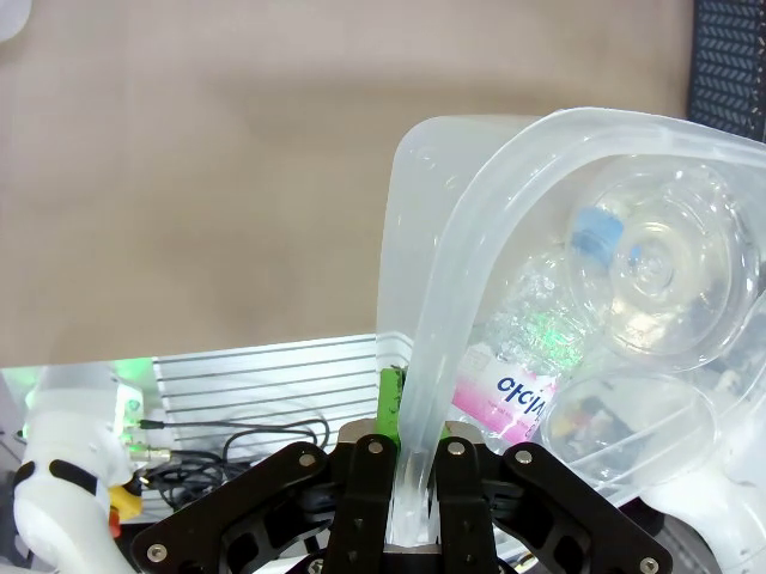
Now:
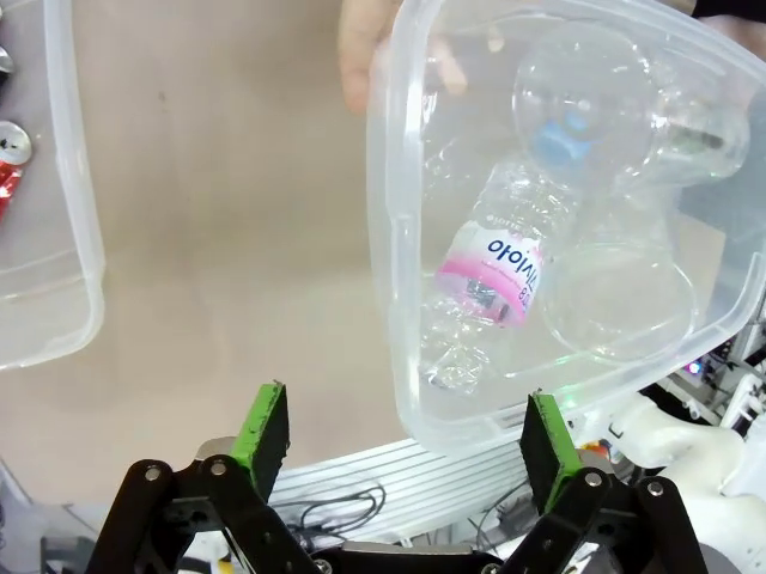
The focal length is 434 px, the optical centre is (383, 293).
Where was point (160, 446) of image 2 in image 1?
[43, 291]
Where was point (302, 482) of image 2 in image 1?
[230, 400]
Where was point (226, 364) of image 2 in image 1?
[136, 171]
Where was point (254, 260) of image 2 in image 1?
[197, 31]
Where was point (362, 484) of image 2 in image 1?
[301, 414]
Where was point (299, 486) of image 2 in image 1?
[227, 405]
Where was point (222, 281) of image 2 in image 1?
[151, 54]
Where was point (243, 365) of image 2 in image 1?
[157, 176]
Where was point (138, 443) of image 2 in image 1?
[17, 283]
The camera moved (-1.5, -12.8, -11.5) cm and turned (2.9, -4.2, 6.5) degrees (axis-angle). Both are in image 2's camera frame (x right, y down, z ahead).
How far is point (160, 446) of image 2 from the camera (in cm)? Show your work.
Same point in image 1: (43, 291)
Lens distortion: too large to triangulate
Estimated depth: about 42.5 cm
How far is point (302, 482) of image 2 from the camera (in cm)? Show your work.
Same point in image 1: (230, 400)
Lens distortion: too large to triangulate
Estimated depth: about 70.6 cm
